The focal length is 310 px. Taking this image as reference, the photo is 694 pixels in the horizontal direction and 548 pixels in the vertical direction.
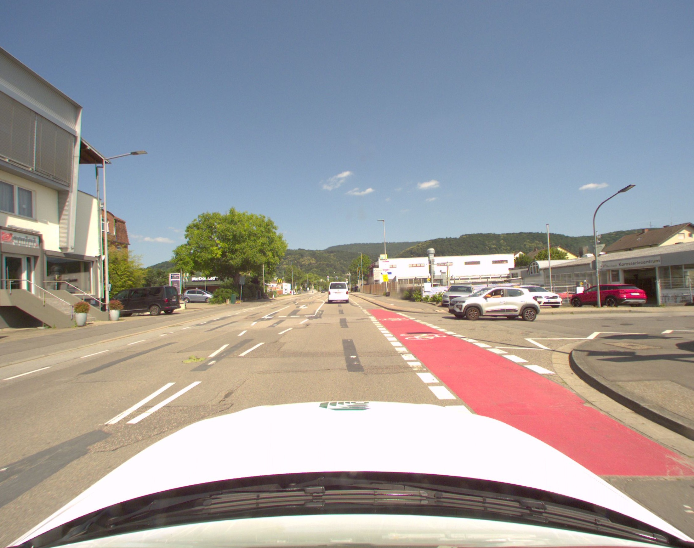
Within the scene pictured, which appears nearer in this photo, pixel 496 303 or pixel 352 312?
pixel 496 303

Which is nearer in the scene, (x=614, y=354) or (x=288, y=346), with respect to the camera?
(x=614, y=354)

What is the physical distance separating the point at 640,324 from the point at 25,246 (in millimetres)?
27885

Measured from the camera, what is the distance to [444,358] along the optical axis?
20.1ft

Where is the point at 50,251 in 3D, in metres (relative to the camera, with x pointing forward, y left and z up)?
(17.29, 17.17, 1.28)

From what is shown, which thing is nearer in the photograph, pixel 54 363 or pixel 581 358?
pixel 581 358

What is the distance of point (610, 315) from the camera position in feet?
45.4

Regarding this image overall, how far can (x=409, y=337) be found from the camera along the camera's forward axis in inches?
335

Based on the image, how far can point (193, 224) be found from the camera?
36945 mm

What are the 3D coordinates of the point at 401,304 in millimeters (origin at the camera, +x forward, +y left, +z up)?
(22022, -3904, -2167)

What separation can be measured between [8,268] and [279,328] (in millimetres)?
15267

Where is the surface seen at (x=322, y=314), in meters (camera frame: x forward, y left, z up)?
(17.26, 1.40, -2.31)

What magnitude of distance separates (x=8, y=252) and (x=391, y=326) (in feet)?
63.1

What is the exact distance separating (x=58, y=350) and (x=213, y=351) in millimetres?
6176

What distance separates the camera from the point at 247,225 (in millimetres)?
35186

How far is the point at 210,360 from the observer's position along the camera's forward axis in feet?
21.2

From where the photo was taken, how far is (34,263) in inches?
650

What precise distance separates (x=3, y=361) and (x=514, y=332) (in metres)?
14.3

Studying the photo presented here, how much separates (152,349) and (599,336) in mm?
11400

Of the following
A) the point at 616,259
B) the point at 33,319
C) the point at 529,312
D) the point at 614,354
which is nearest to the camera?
the point at 614,354

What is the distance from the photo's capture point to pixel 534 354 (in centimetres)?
618

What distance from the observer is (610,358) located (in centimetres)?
528

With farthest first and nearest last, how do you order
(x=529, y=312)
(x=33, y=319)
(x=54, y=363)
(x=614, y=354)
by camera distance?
(x=33, y=319) > (x=529, y=312) > (x=54, y=363) > (x=614, y=354)
